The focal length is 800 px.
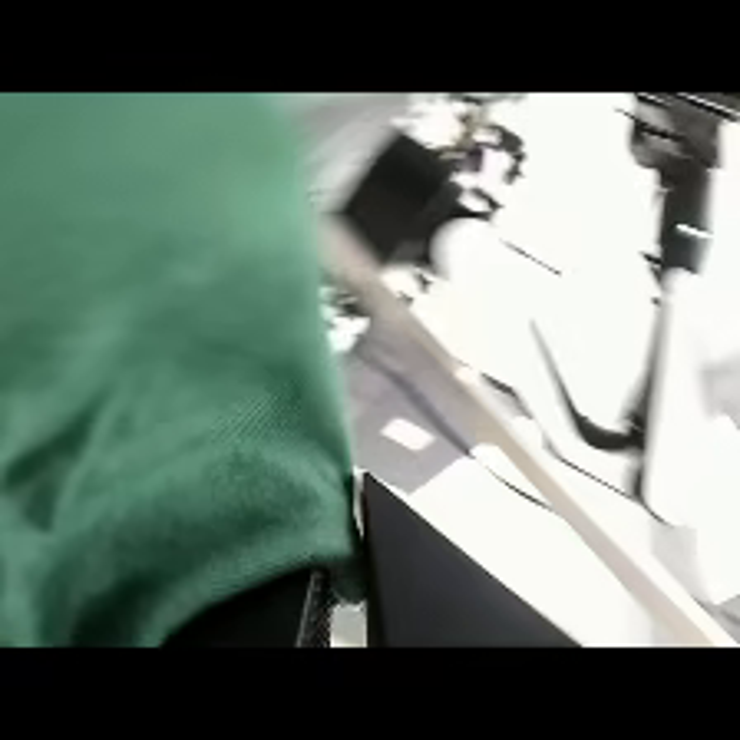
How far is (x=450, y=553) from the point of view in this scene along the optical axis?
0.130 metres

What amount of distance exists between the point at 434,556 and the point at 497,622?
2.1cm

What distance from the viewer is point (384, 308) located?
45.8cm

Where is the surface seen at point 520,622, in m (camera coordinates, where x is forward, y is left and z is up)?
(0.108, -0.024, -0.033)

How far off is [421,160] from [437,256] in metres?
0.076

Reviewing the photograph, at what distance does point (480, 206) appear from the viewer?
25.24 inches

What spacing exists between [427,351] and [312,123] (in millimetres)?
152

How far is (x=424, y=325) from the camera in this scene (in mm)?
455

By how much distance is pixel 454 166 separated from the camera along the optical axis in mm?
634

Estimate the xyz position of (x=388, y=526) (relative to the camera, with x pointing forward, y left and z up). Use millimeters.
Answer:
(139, -8, -25)

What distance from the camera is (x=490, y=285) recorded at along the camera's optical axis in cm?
64.2

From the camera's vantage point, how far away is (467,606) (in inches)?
4.39

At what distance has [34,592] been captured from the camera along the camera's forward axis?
0.375 feet

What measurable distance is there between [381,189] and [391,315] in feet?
0.640

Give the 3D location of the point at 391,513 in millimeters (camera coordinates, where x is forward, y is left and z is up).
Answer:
(144, -8, -24)

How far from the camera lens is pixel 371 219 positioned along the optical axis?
0.629 m

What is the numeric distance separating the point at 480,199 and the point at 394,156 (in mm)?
82
